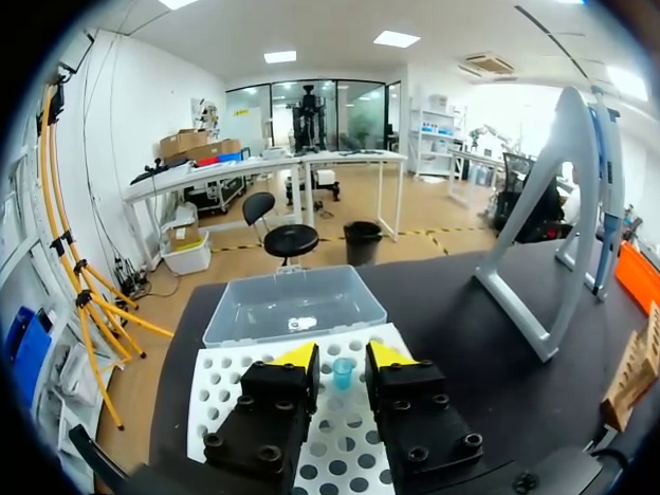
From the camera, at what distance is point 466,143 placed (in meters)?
3.83

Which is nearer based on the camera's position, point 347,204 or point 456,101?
point 347,204

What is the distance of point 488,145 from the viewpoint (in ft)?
8.61

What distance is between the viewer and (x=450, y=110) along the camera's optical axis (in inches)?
142.36

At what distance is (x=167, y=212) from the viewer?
2.22 m

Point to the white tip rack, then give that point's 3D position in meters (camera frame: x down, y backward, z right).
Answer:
(219, 401), at (0.079, -0.086, -0.059)

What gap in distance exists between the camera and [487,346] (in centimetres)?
17.1

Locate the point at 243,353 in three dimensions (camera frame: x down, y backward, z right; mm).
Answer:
(62, -116, -52)

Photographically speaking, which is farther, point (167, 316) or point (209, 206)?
point (209, 206)

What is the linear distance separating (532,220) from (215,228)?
98.18 inches

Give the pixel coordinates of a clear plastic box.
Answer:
(289, 304)

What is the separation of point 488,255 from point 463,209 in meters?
2.93

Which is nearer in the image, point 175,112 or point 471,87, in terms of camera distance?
point 175,112

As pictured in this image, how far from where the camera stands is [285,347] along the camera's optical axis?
0.12 m

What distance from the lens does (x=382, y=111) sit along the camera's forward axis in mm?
4890

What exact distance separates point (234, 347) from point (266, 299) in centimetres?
11.0

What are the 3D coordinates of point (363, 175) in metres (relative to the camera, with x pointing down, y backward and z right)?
(-1.442, -4.269, 0.648)

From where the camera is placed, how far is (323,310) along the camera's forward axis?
0.22 m

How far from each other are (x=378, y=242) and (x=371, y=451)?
148.7 centimetres
